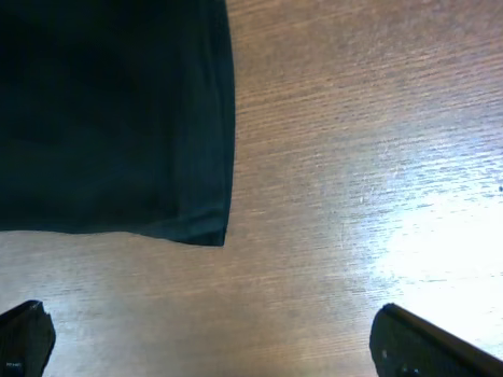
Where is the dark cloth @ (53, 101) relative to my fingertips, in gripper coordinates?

3.5 in left / 1.4 in up / 5.0 in forward

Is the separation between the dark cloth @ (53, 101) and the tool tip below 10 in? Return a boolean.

True

